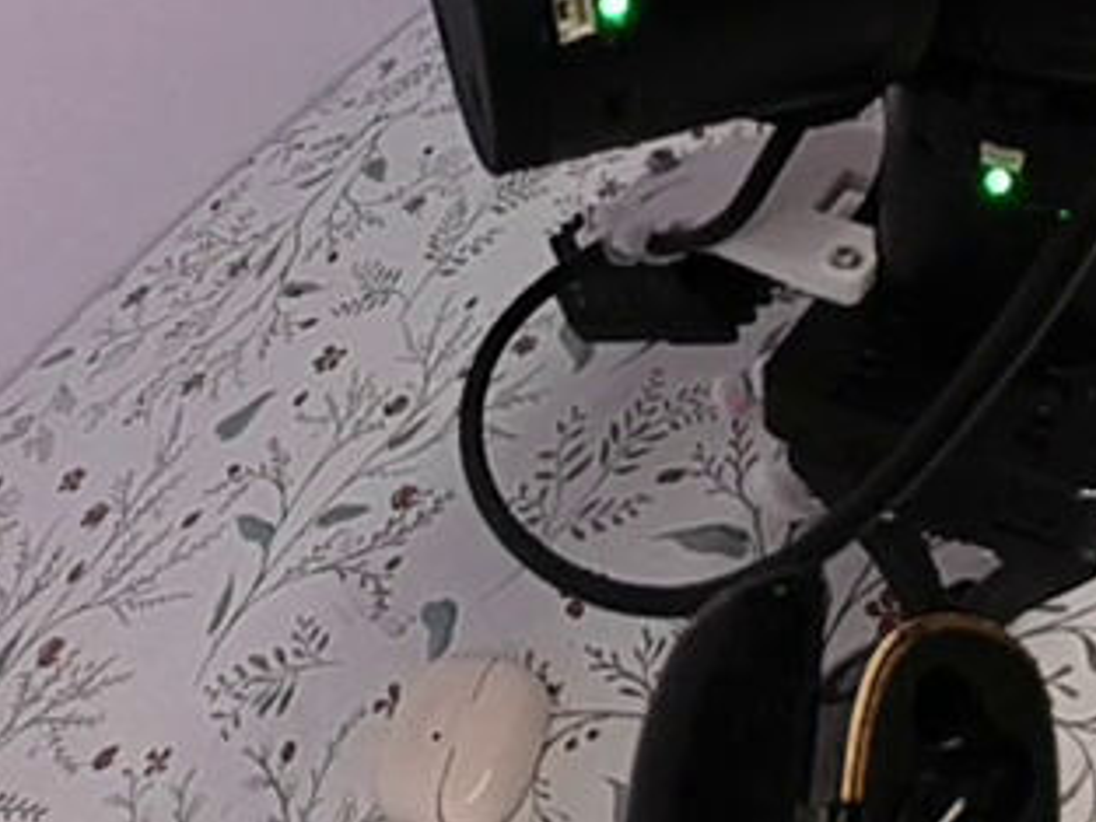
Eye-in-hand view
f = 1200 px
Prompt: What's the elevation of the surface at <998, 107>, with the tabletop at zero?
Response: 16.5 centimetres

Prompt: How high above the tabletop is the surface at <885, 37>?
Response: 19.2 centimetres

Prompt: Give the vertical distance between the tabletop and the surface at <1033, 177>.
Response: 15.4 centimetres

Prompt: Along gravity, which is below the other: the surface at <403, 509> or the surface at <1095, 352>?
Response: the surface at <403, 509>

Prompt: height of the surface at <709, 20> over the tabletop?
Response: 20.5 centimetres

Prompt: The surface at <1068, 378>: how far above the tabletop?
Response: 11.3 centimetres

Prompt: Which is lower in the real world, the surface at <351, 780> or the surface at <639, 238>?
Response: the surface at <351, 780>

